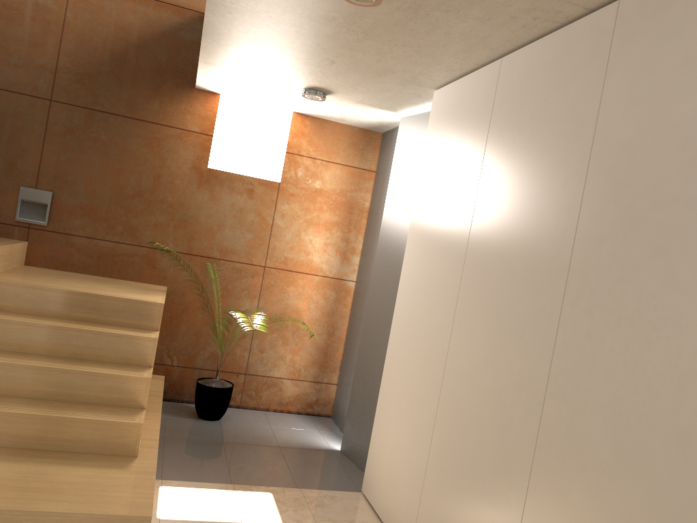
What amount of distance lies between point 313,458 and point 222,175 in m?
2.32

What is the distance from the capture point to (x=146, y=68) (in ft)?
15.4

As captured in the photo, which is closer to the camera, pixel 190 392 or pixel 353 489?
pixel 353 489

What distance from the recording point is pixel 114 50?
4626 millimetres

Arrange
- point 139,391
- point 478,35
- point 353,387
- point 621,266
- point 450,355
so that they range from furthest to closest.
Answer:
point 353,387 > point 139,391 > point 450,355 > point 478,35 > point 621,266

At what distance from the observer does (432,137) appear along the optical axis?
3549 mm

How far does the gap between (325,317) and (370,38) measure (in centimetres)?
276

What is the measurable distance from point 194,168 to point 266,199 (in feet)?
2.06

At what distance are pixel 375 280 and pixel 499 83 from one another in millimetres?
1890

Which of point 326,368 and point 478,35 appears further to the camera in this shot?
point 326,368

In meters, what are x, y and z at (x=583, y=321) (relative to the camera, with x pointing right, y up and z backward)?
(0.78, -0.20, -2.01)

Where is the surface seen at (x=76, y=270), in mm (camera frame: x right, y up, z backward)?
(-2098, -71, -4658)

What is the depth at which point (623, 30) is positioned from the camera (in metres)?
2.07

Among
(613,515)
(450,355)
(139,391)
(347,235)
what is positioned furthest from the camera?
(347,235)

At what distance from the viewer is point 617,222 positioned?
76.3 inches

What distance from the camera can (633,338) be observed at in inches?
70.4

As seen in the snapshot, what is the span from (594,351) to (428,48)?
68.5 inches

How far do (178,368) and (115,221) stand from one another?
1.27 m

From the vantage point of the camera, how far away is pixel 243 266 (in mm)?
5002

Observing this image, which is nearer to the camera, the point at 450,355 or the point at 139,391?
the point at 450,355

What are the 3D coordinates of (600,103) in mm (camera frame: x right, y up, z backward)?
(885, 555, -2117)

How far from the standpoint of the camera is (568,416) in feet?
6.59

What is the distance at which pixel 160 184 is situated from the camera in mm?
4779
